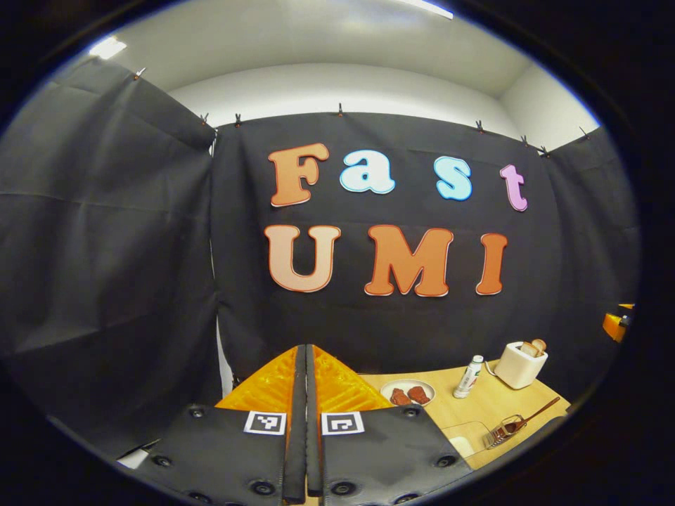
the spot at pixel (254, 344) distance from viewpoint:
99.8 cm
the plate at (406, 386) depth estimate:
64.2 cm
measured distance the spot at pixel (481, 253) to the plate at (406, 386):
68.3 cm
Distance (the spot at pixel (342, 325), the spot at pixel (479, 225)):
77.6 cm
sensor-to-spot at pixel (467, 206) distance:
85.6 cm
